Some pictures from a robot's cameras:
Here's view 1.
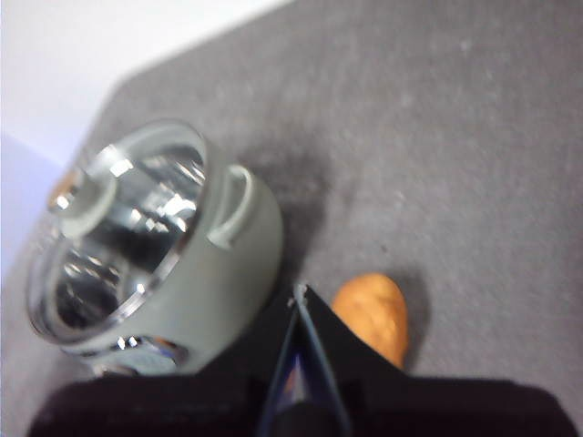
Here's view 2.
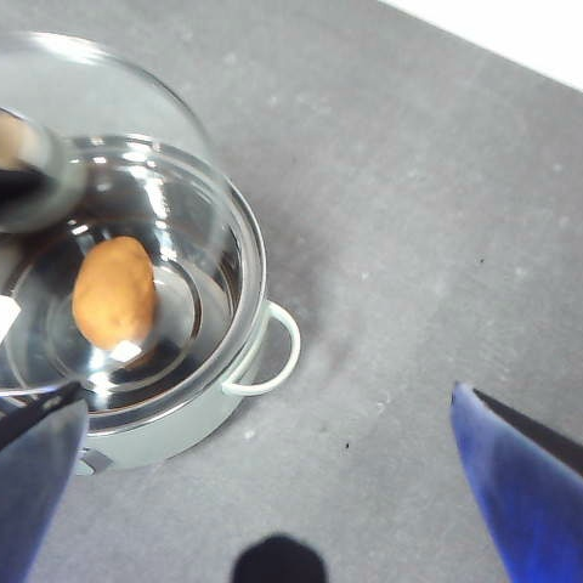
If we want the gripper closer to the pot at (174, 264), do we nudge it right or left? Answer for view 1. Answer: left
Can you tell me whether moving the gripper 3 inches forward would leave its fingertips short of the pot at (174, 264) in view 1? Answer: Yes.
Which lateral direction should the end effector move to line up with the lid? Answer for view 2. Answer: left
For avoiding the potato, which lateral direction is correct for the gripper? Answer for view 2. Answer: right
